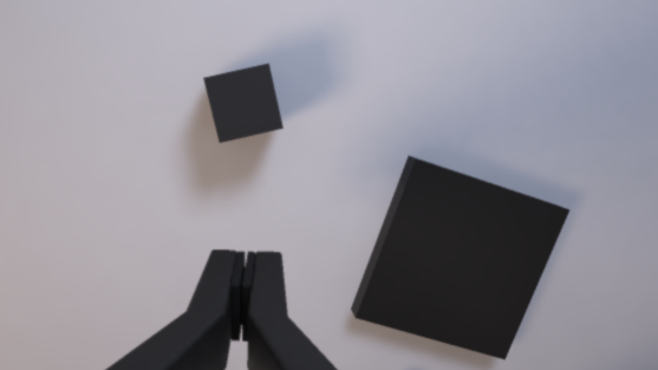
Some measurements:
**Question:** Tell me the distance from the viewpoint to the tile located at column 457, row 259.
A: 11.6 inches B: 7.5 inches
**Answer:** B: 7.5 inches

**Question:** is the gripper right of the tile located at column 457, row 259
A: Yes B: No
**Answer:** B: No

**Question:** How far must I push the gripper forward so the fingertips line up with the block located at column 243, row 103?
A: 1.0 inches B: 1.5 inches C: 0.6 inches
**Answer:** B: 1.5 inches

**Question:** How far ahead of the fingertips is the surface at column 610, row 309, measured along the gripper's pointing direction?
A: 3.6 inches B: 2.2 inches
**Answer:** B: 2.2 inches

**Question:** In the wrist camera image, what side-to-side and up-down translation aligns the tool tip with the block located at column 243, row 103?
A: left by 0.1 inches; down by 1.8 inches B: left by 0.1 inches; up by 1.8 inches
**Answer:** B: left by 0.1 inches; up by 1.8 inches

